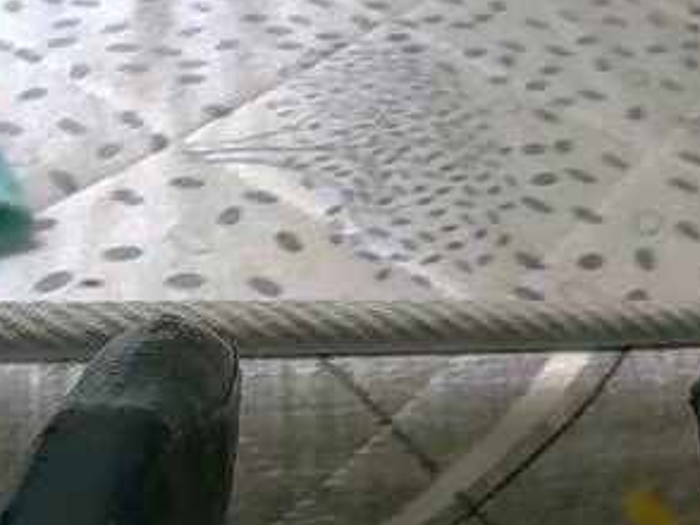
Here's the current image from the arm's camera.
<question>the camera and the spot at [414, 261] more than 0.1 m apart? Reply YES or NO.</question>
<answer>YES</answer>
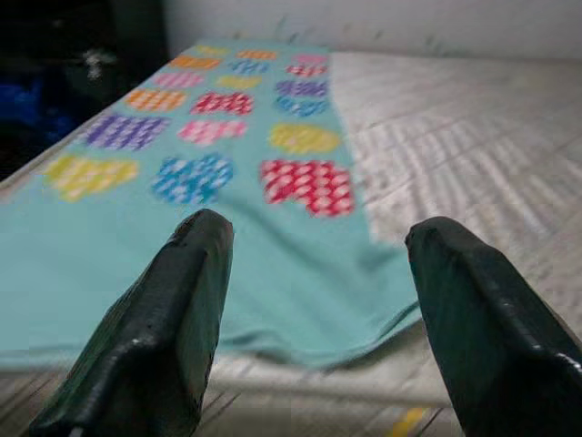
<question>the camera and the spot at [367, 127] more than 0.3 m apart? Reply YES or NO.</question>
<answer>YES</answer>
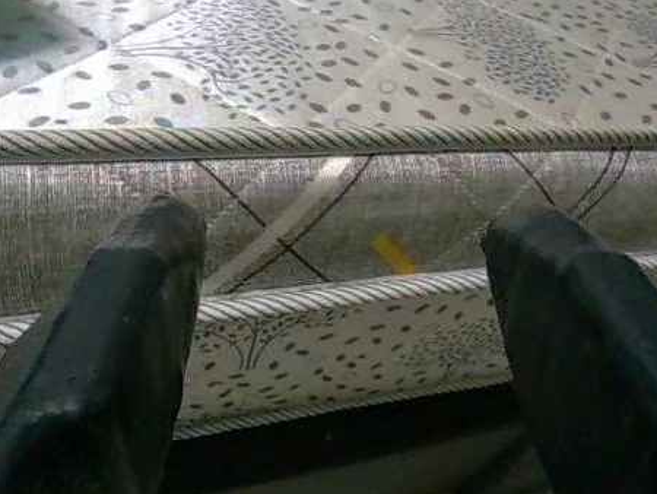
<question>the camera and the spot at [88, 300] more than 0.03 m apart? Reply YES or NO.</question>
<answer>YES</answer>
